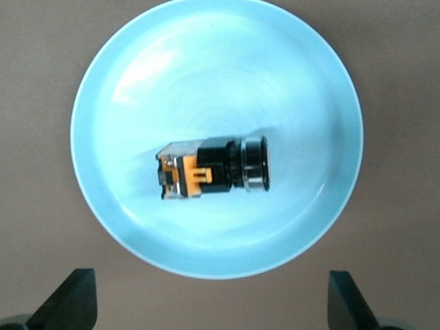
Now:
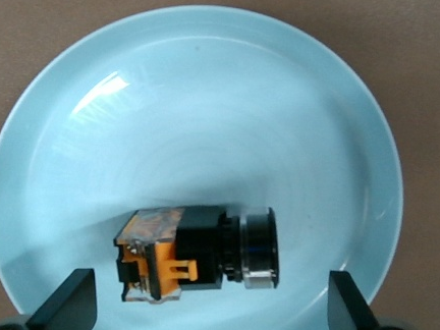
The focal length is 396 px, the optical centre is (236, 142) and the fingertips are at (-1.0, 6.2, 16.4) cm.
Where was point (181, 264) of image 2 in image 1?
[201, 171]
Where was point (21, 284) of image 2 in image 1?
[93, 187]
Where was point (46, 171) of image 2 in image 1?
[108, 114]
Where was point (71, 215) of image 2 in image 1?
[127, 145]
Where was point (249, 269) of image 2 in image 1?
[247, 177]
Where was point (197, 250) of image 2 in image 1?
[212, 163]
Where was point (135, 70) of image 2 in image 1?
[169, 42]
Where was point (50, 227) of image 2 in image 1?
[112, 152]
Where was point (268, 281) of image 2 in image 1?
[261, 185]
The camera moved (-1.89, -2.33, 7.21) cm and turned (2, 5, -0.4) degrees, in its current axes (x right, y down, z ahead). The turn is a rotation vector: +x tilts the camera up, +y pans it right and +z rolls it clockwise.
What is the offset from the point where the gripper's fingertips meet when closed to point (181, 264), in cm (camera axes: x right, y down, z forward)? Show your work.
Match in image 1: (201, 171)
Lens distortion: small
Corrected for the turn = (201, 171) rotated by (-2, -5, 0.4) degrees = (165, 185)
Disparity in y = 185 - 264 = -79 px
Pixels from centre = 185 - 142 = 43 px
Depth = (focal length * move down - pixels from centre * move ahead) / disparity = (396 * (-2.33) - 43 * 7.21) / (-79) = (-922.68 - 310.03) / (-79) = -1232.71 / (-79) = 15.6 cm
Right of the camera = (x - centre x) * depth / focal length = (181 - 236) * 15.6 / 396 = -2.2 cm
Down from the camera = (y - centre y) * depth / focal length = (264 - 142) * 15.6 / 396 = 4.8 cm
From the fingertips = (right, down, depth) - fingertips = (-2.2, 4.8, 15.6) - (-1.0, 6.2, 16.4) = (-1.2, -1.4, -0.8) cm
Between the fingers? maybe
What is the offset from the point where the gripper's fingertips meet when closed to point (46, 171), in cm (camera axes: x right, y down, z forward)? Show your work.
Match in image 1: (108, 114)
Lens distortion: small
Corrected for the turn = (108, 114) rotated by (-2, -5, 0.4) degrees = (69, 126)
Disparity in y = 126 - 171 = -45 px
Pixels from centre = 126 - 142 = -16 px
Depth = (focal length * move down - pixels from centre * move ahead) / disparity = (396 * (-2.33) - (-16) * 7.21) / (-45) = (-922.68 - (-115.36)) / (-45) = -807.32 / (-45) = 17.9 cm
Right of the camera = (x - centre x) * depth / focal length = (46 - 236) * 17.9 / 396 = -8.6 cm
Down from the camera = (y - centre y) * depth / focal length = (171 - 142) * 17.9 / 396 = 1.3 cm
From the fingertips = (right, down, depth) - fingertips = (-8.6, 1.3, 17.9) - (-1.0, 6.2, 16.4) = (-7.6, -4.9, 1.5) cm
Between the fingers? no
